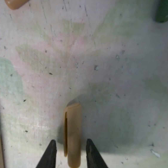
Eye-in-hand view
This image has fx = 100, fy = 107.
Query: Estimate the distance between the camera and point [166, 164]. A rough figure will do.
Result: 11 centimeters
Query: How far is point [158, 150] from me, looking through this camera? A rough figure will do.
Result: 11 centimeters
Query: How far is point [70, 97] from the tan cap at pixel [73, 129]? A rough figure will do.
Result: 3 centimeters
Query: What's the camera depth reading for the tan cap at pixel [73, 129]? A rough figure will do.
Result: 9 centimeters
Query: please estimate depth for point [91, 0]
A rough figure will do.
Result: 8 centimeters
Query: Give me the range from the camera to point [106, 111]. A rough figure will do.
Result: 10 centimeters
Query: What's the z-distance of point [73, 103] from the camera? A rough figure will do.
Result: 9 centimeters
